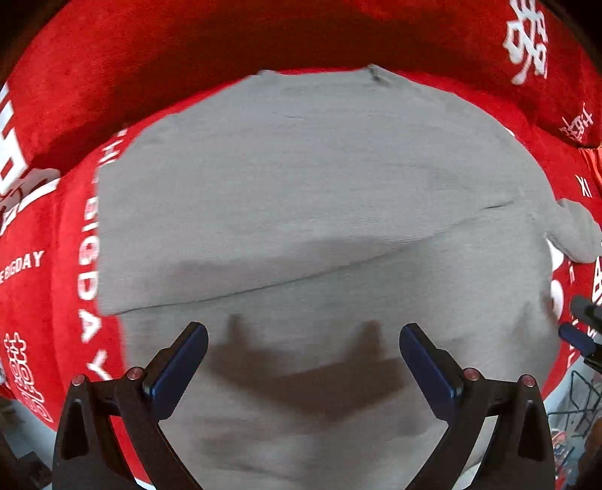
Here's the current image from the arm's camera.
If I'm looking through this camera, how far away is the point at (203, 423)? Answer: approx. 13.7 centimeters
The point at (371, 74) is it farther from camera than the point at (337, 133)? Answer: yep
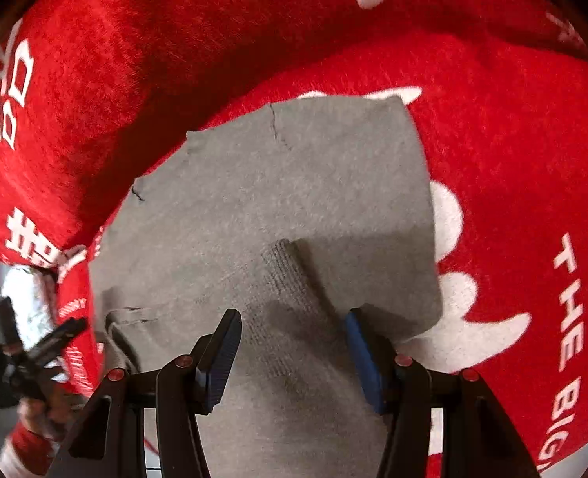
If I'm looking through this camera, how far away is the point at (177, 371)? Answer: approx. 6.9 centimeters
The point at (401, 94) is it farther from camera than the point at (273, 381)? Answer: yep
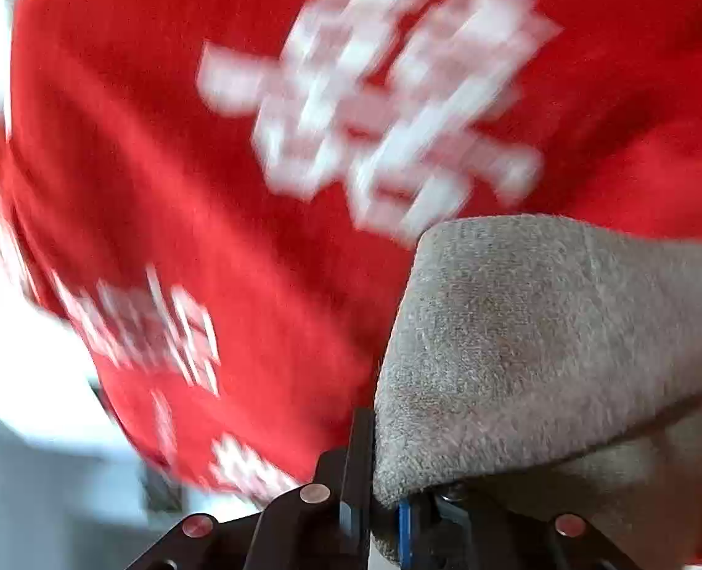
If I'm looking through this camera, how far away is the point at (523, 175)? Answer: approx. 20.0 centimeters
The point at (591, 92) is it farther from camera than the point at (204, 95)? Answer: nope
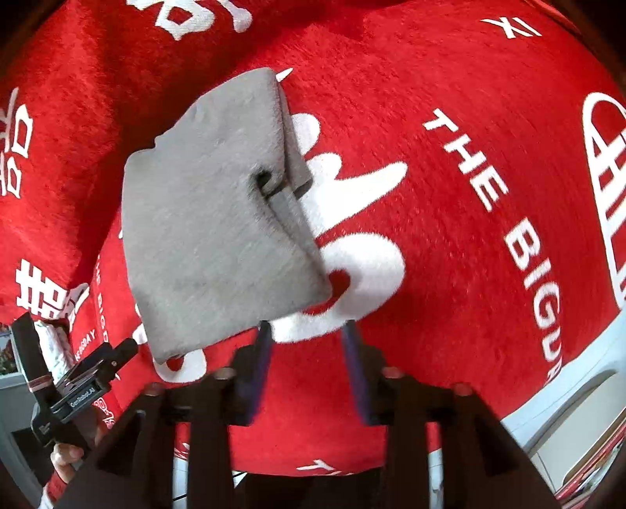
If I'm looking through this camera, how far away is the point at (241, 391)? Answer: approx. 7.2 centimeters
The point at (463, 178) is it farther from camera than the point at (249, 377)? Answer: yep
